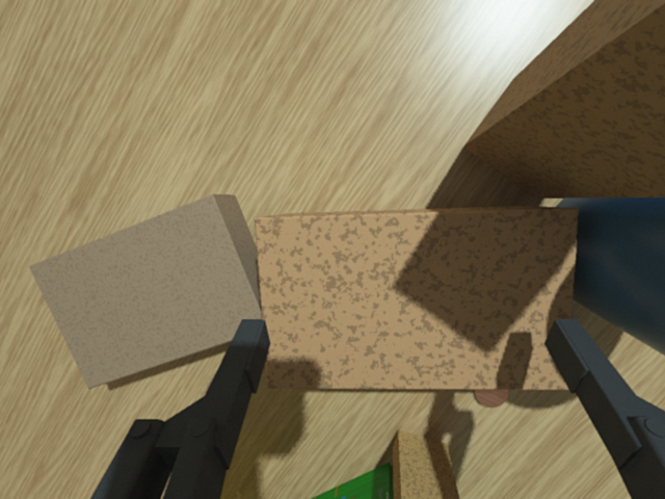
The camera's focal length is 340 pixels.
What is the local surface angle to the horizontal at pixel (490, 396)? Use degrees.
0
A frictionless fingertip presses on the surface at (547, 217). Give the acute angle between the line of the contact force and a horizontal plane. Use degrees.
90
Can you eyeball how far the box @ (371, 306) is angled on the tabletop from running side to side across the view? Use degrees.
3
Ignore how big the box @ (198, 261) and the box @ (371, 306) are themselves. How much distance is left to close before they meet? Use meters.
0.007
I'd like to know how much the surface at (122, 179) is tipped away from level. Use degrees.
0
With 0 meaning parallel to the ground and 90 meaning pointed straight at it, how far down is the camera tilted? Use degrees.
78
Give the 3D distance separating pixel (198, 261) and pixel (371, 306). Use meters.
0.094
